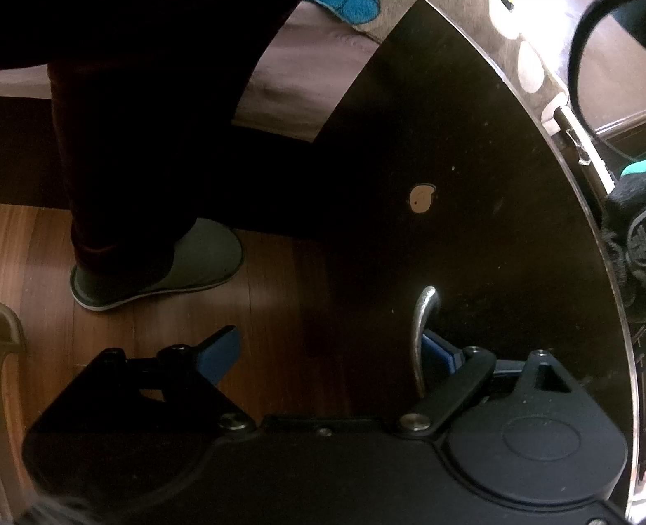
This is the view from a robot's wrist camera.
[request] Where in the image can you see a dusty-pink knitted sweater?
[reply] dusty-pink knitted sweater not visible
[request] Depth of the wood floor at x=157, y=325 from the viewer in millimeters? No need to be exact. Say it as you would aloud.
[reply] three hundred fifty-eight millimetres
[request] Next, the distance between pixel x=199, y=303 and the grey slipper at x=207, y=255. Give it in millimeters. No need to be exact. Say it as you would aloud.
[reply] seventy millimetres
